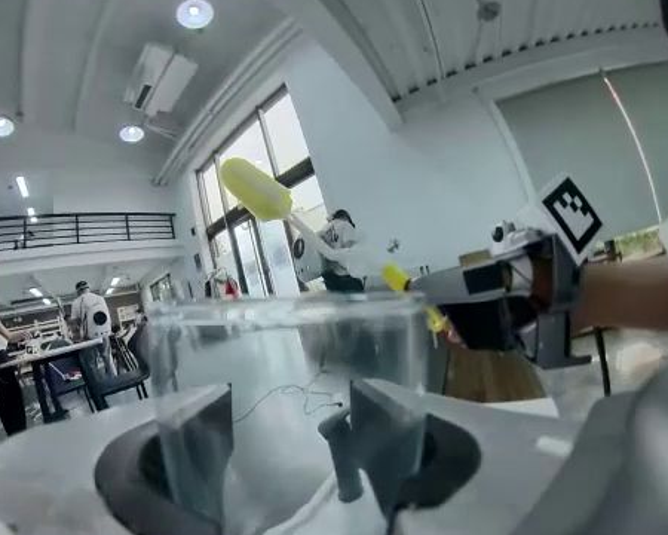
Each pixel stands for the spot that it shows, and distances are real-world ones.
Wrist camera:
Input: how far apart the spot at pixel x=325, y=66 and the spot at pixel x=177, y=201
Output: ~477.5 centimeters.
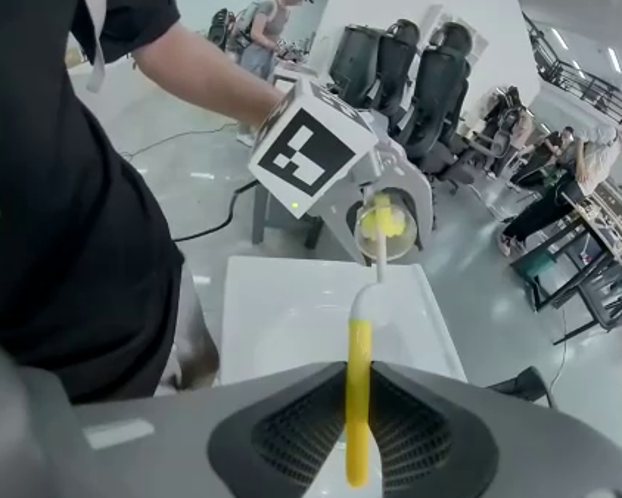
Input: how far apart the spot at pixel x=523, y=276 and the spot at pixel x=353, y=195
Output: ~210.1 centimeters.
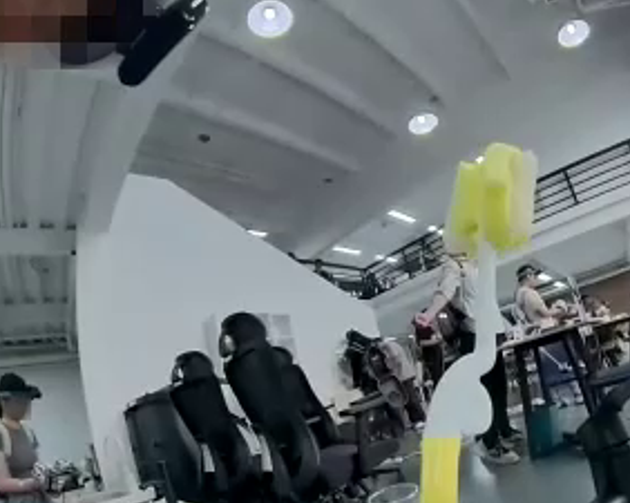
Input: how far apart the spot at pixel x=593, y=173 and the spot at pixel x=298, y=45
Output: ~518.7 centimeters.
